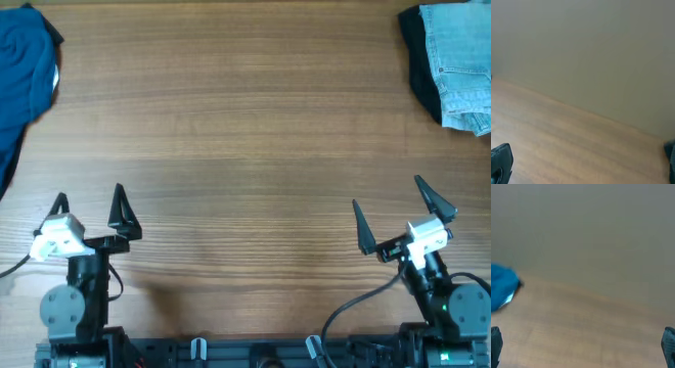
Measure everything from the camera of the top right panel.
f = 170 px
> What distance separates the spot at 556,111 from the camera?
~636mm.
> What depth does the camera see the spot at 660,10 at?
~486mm.
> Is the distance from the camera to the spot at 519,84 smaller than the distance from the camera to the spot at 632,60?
No.
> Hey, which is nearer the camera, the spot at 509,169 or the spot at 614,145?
The spot at 509,169.
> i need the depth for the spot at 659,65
~532mm.
